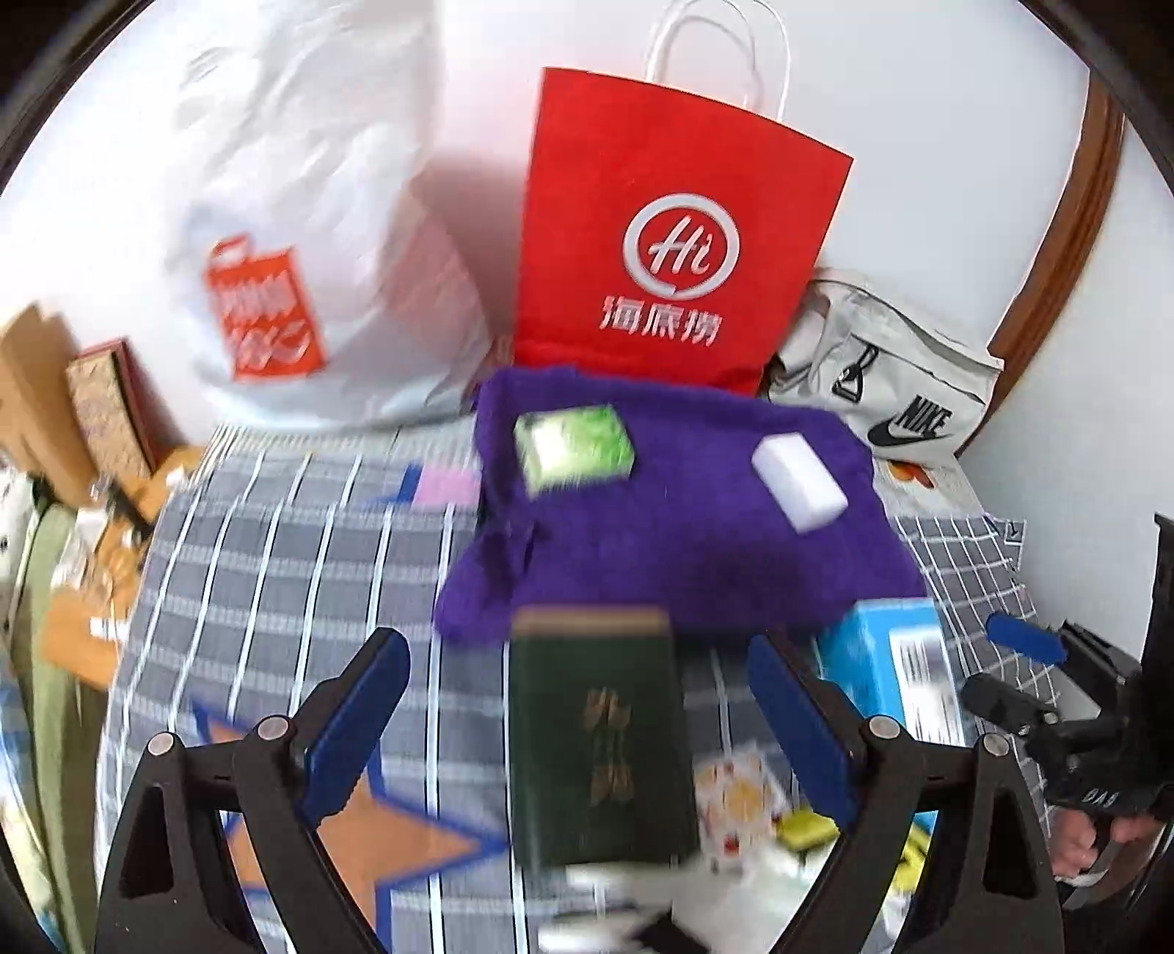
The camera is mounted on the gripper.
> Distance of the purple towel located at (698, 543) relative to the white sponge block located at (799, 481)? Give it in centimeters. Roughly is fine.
11 centimeters.
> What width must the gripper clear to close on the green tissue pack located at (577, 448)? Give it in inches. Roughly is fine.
3 inches.
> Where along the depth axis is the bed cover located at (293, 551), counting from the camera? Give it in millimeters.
256 millimeters.
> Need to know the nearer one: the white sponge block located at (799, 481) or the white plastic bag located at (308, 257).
The white plastic bag.
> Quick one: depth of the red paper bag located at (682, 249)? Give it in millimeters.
279 millimeters.
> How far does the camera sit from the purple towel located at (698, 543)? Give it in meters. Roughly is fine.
0.31 meters.
